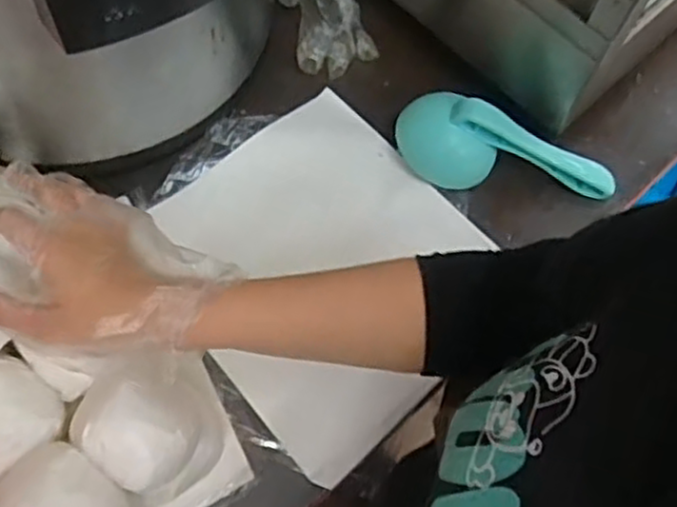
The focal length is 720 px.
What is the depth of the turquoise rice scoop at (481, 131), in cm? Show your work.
Edges: (400, 155), (606, 168)
Physical span ≈ 18.7 cm
Span in the image = √((606 - 400)² + (168 - 155)²) = 206 px
Depth = focal length × physical span / span in the image = 720 × 18.7 / 206 = 65.4 cm
